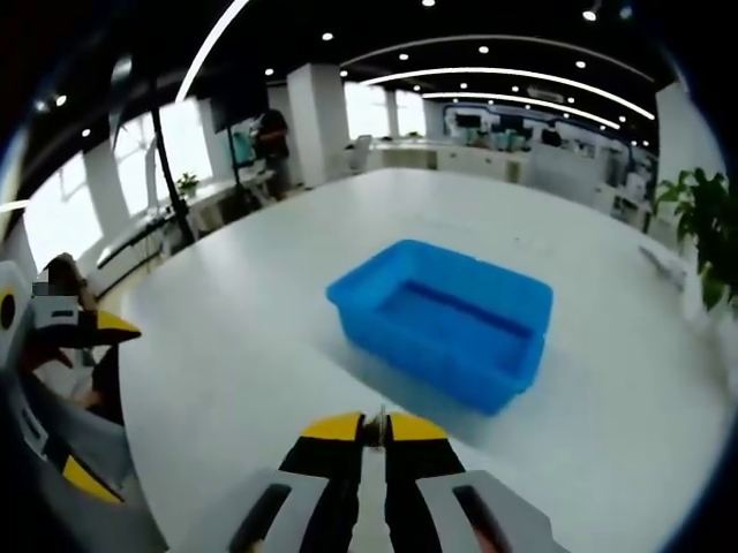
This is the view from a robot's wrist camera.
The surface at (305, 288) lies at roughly 11.9in from the camera.
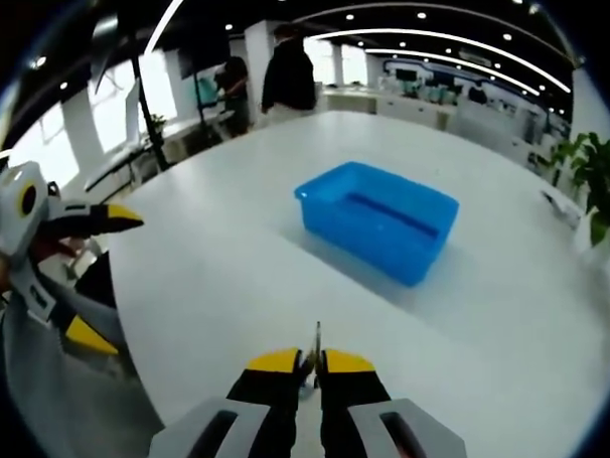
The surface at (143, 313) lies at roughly 7.3in from the camera.
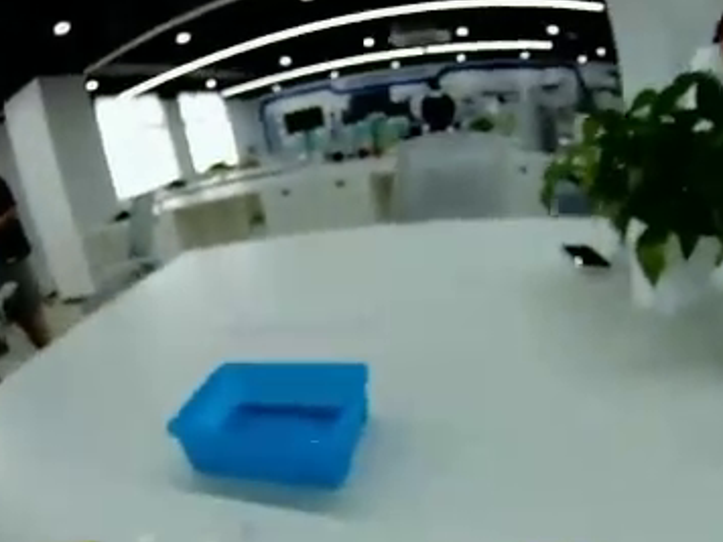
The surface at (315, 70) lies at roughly 195.2in from the camera.
